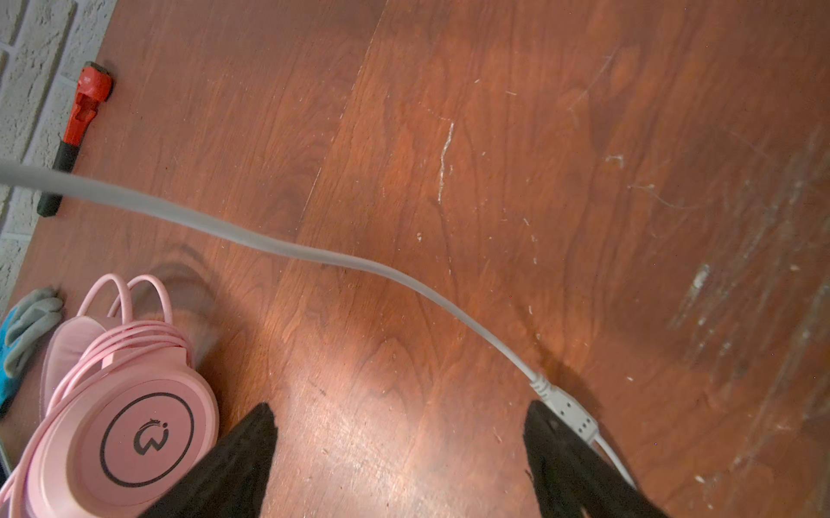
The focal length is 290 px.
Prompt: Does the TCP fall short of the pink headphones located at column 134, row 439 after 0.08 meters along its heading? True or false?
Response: False.

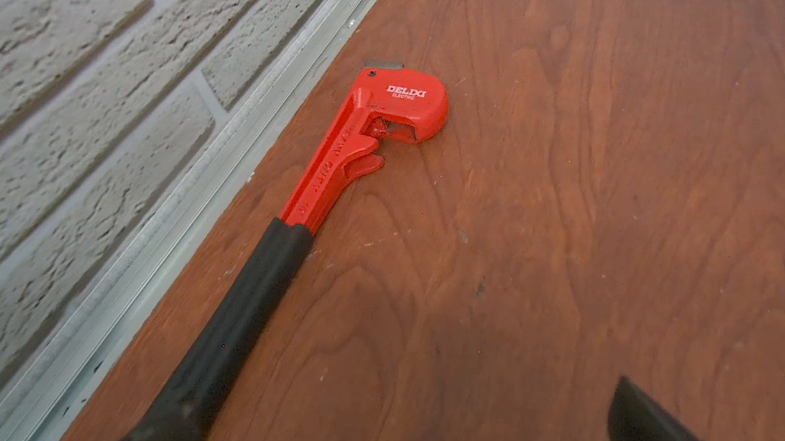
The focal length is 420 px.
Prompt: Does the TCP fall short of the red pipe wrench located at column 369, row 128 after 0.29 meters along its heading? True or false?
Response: False.

